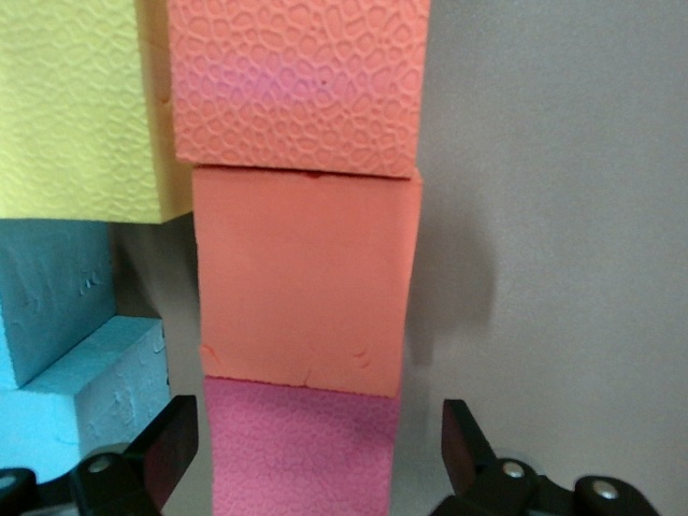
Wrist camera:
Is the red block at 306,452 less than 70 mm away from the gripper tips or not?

yes

